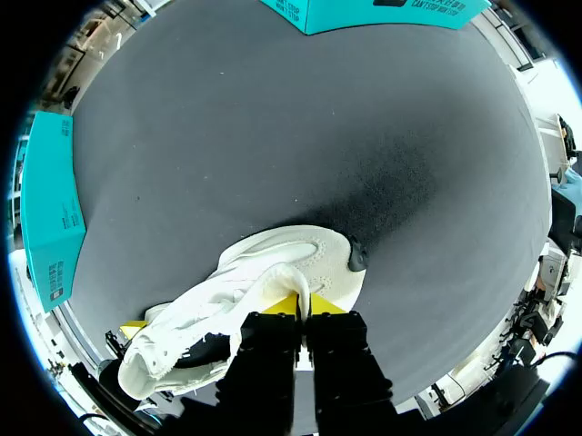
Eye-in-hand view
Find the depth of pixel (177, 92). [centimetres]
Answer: Roughly 13.5 cm.
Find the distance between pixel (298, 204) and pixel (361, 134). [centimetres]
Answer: Roughly 8.6 cm.
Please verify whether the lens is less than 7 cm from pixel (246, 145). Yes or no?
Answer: No.
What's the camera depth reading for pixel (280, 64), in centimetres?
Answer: Roughly 13.8 cm.
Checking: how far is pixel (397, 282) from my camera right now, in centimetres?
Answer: Roughly 18.1 cm.
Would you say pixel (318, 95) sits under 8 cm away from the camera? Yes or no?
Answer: No.
